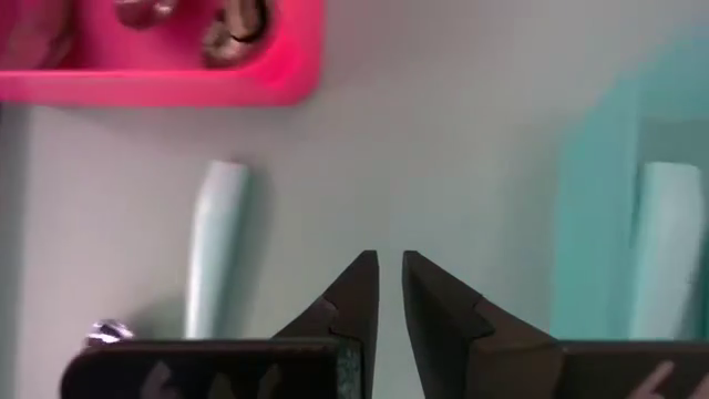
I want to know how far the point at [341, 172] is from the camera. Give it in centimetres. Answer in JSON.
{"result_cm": 17.6}
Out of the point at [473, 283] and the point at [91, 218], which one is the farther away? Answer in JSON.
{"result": "point at [91, 218]"}
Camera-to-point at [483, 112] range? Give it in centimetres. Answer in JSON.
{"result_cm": 16.5}
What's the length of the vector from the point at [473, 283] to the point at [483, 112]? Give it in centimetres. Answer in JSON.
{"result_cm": 7.9}
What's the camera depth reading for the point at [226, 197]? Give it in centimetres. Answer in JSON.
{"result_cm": 18.2}
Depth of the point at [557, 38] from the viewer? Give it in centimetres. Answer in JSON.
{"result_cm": 15.8}
